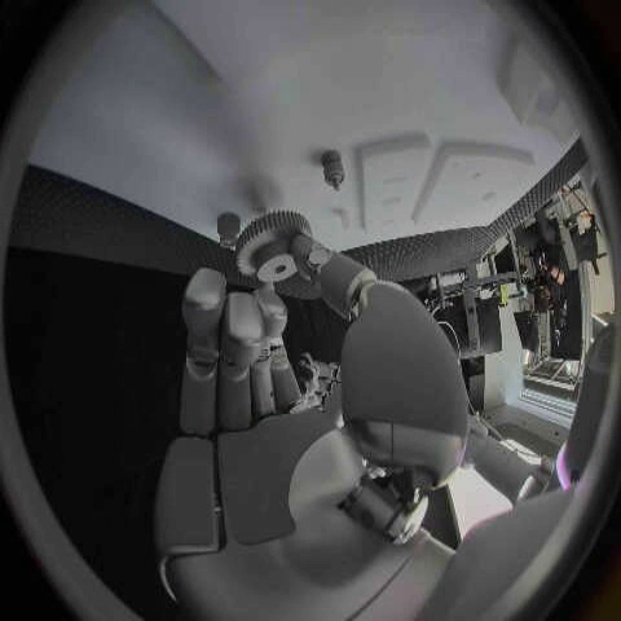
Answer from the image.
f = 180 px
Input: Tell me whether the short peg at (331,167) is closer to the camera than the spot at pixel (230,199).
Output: yes
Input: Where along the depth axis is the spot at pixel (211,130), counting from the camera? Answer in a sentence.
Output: The spot at pixel (211,130) appears at a camera distance of 66 millimeters.
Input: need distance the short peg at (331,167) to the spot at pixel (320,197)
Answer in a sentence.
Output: The estimated distance from the spot at pixel (320,197) to the short peg at (331,167) is 45 millimeters.
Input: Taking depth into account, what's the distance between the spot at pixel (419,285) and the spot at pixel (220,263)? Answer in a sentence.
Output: From the spot at pixel (419,285) to the spot at pixel (220,263) it is 1371 millimeters.
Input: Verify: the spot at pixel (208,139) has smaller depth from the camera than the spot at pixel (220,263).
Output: yes
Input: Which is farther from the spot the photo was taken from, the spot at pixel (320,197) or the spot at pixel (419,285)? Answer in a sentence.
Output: Between the spot at pixel (419,285) and the spot at pixel (320,197), the one that lies farther from the camera is the spot at pixel (419,285).
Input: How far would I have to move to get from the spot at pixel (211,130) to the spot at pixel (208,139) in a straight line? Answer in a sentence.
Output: The direct distance between the spot at pixel (211,130) and the spot at pixel (208,139) works out to 6 millimeters.
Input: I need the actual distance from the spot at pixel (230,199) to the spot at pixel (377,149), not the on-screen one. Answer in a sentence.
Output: The distance from the spot at pixel (230,199) to the spot at pixel (377,149) is 113 millimeters.
